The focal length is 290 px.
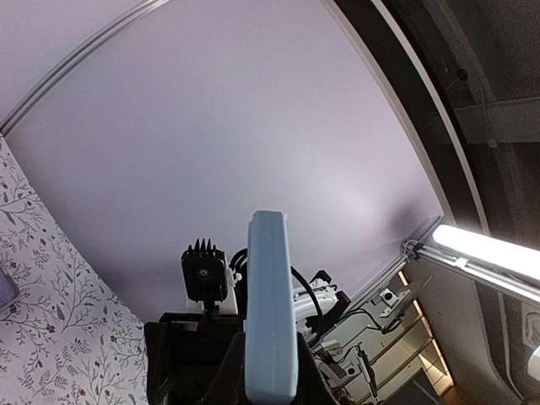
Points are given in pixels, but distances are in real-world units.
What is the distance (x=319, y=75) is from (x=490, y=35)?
1864mm

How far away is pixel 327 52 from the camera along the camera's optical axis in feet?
2.38

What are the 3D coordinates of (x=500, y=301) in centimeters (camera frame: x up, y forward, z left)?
(-115.4, 233.8, -261.0)

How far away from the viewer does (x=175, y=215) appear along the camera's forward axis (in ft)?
2.22

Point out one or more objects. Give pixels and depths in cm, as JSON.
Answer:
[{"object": "bright tube light", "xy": [489, 249], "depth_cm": 53.7}]

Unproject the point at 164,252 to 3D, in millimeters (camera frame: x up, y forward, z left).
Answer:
(-135, 679, 258)

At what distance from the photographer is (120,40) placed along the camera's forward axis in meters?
0.59

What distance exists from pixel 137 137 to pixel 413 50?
6.216 ft

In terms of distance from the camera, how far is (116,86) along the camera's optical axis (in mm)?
604

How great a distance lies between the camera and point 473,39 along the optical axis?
5.088ft

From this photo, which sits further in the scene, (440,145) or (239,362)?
(440,145)

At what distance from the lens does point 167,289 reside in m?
0.69

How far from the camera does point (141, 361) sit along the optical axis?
506mm

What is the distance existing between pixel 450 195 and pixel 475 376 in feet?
14.06

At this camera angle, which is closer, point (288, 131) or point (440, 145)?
point (288, 131)

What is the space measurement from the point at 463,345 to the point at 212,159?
5367mm

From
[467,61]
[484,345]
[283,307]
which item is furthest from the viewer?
[484,345]

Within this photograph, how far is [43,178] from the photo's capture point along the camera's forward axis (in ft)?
1.89
